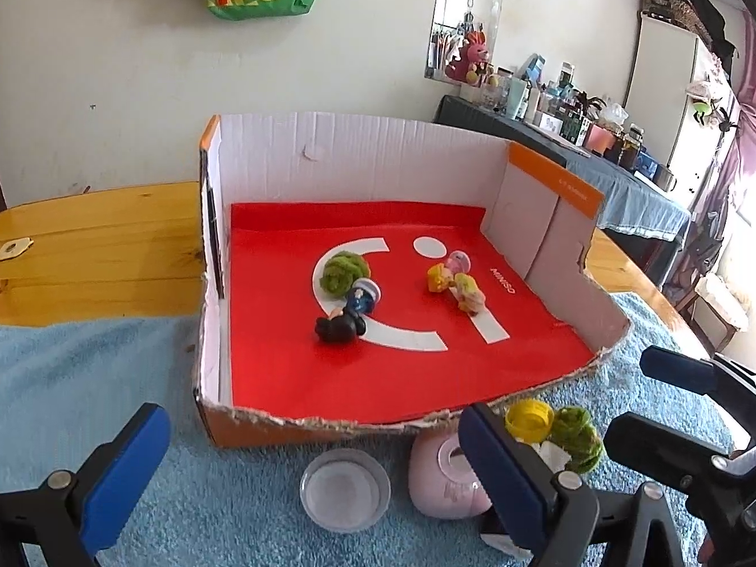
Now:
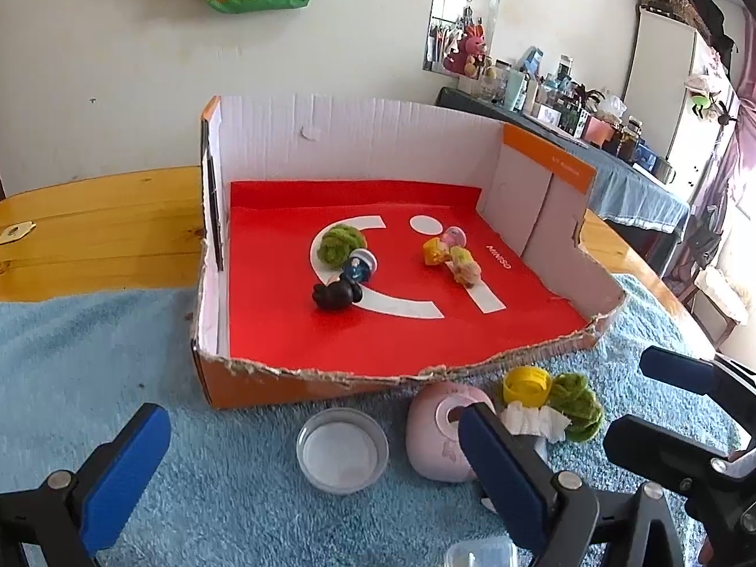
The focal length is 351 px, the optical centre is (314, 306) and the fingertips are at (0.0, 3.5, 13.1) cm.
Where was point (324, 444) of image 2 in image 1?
[327, 484]
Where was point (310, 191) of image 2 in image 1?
[312, 213]
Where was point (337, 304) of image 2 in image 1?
[340, 337]
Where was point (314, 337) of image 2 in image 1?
[318, 373]
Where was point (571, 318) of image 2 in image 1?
[575, 348]
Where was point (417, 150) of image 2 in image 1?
[421, 169]
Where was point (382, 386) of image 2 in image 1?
[385, 431]
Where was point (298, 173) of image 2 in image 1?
[300, 194]
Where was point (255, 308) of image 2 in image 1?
[257, 341]
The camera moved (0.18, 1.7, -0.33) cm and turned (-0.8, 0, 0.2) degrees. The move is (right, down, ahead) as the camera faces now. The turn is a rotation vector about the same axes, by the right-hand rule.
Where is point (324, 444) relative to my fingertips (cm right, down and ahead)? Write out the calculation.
Match in image 1: (327, 484)
Lens distortion: too large to triangulate
Estimated depth: about 15.3 cm
Right of the camera: about 0.5 cm
Down from the camera: about 6.4 cm
From the fingertips = (right, down, depth) - fingertips = (0.5, 6.4, 15.3) - (0.0, 3.5, 13.1) = (0.5, 2.9, 2.2) cm
Between the fingers? no
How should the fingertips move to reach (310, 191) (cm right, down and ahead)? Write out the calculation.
Match in image 1: (312, 213)
Lens distortion: too large to triangulate
Estimated depth: about 30.4 cm
Right of the camera: about -0.3 cm
Down from the camera: about -10.3 cm
From the fingertips = (right, down, depth) - fingertips = (-0.3, -10.3, 30.4) - (0.0, 3.5, 13.1) = (-0.3, -13.8, 17.3) cm
Between the fingers? no
